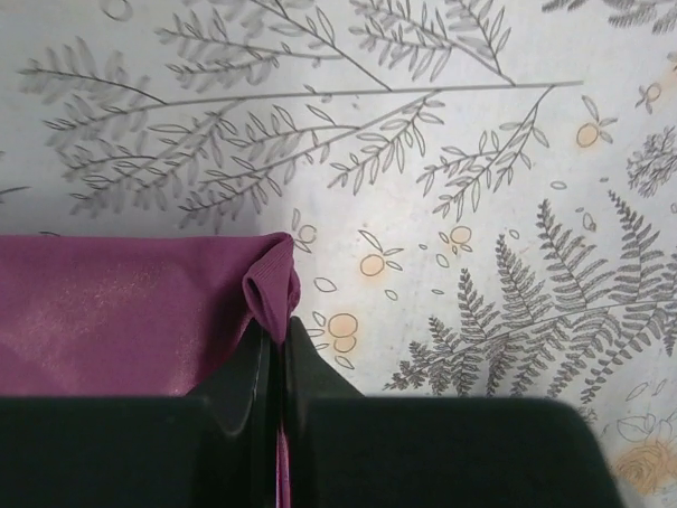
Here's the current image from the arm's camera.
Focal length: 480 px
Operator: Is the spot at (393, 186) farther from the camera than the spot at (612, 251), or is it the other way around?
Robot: spot at (612, 251)
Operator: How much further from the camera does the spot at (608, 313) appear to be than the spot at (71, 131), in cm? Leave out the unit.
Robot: 9.1
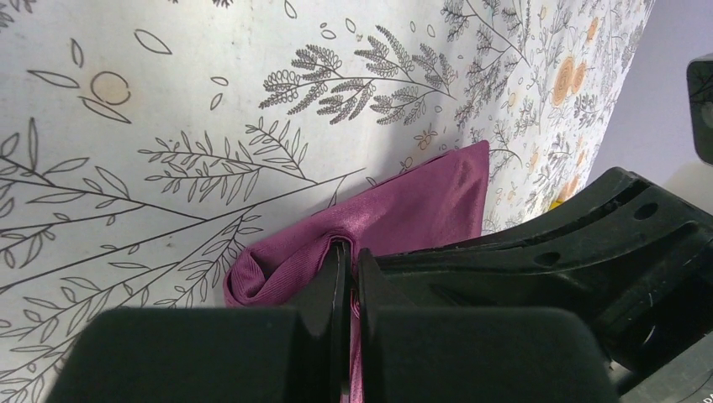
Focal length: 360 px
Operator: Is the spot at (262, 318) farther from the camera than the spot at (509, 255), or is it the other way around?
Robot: spot at (509, 255)
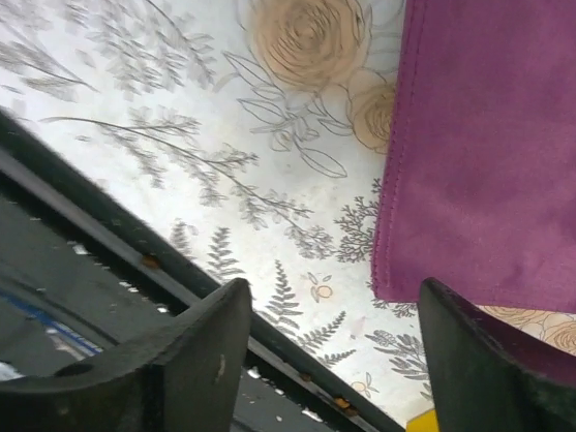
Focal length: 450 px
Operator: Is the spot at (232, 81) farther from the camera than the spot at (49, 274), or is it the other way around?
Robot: spot at (49, 274)
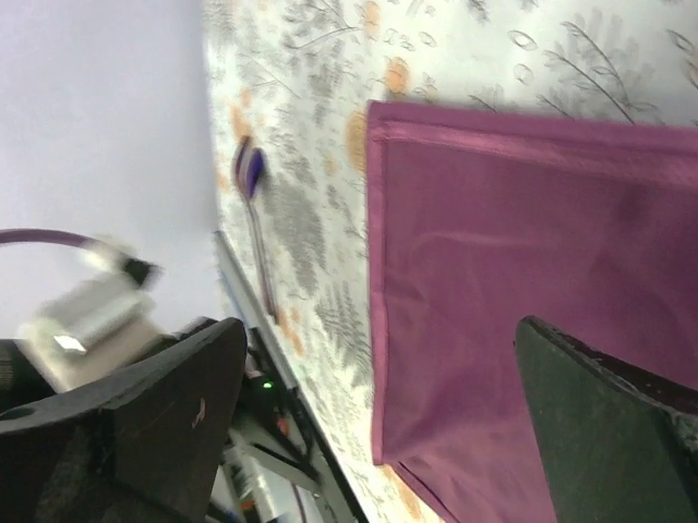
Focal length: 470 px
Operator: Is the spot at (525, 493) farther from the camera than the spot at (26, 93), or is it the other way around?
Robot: spot at (26, 93)
